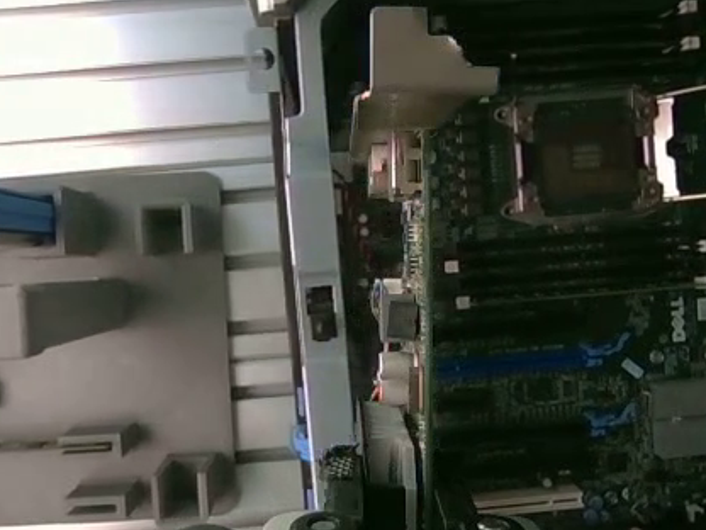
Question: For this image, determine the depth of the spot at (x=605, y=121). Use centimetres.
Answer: 38.9 cm

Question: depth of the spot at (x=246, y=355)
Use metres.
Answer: 0.411 m

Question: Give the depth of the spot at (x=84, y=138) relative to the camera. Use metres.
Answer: 0.407 m

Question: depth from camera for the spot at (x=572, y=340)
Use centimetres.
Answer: 39.1 cm

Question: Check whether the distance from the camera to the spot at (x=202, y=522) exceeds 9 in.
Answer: yes

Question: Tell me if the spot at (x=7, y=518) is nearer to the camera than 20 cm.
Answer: no

